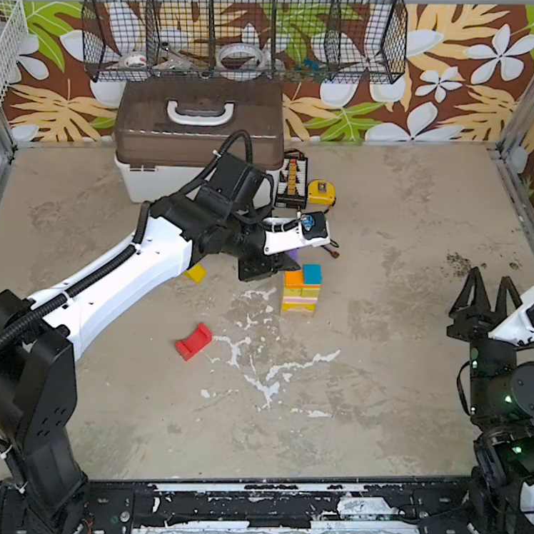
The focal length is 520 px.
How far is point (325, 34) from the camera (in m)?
1.004
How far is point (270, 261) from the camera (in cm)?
71.8
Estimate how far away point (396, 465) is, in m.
0.805
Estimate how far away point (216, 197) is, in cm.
65.6
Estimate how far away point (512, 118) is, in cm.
120.8
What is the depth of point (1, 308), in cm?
47.0
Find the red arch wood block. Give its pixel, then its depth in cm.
(188, 348), 89.8 cm
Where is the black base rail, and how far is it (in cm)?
(140, 510), 76.7 cm
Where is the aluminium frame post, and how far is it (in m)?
(520, 120), 1.194 m
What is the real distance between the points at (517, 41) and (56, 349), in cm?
104.6
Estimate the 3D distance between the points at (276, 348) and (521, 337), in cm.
39.6
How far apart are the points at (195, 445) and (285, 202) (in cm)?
50.8
